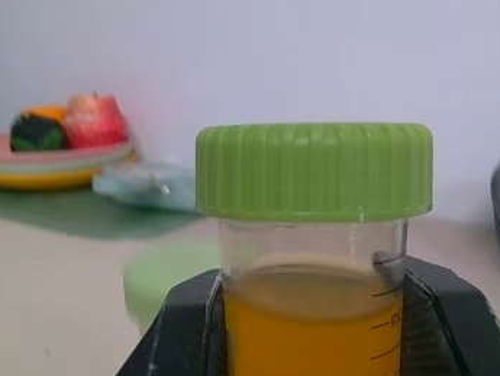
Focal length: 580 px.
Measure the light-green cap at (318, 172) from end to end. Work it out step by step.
True size ≈ 3.2 cm
Endpoints: (197, 172), (431, 172)
Size in pixels = 431 - 197 = 234 px
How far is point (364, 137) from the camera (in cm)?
7.0
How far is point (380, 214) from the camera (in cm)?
7.3
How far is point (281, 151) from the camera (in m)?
0.07
